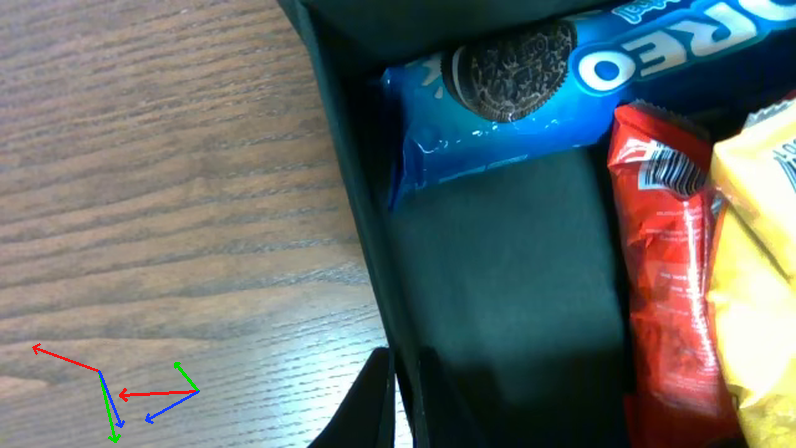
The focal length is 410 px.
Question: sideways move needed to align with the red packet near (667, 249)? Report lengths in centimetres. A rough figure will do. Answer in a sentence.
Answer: It comes to 9 cm to the right.

